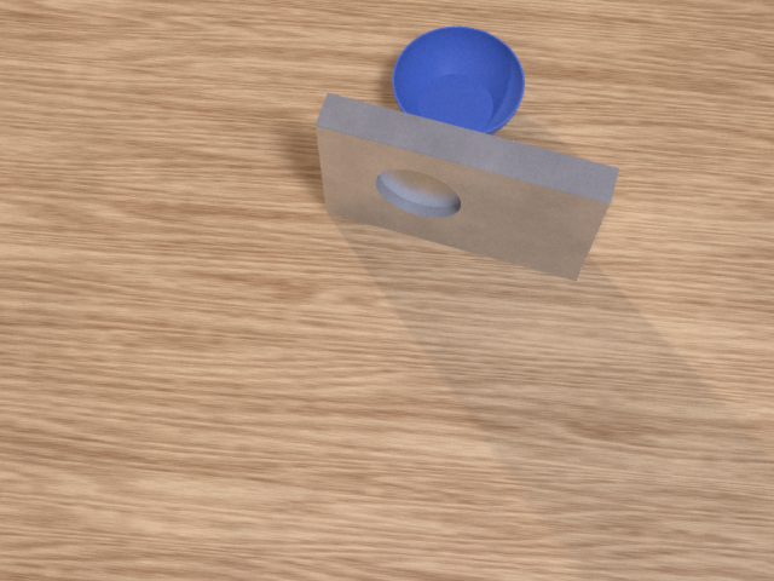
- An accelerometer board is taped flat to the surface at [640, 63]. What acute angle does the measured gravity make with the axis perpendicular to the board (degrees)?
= 0
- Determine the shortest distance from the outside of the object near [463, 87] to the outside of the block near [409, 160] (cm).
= 3
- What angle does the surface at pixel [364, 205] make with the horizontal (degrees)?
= 90
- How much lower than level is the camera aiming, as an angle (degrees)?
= 67
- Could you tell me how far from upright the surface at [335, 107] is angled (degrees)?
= 90
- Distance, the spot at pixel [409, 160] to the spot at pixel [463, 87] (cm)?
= 14
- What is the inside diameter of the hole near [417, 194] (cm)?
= 5
